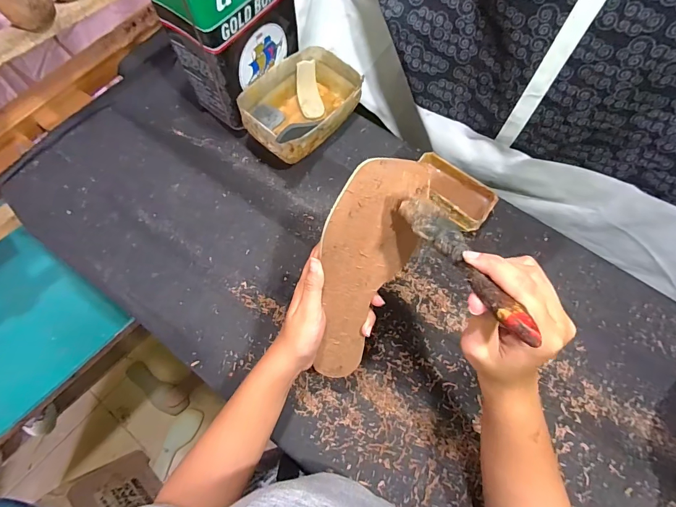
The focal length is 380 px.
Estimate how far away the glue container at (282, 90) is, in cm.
58.0
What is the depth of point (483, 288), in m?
0.252
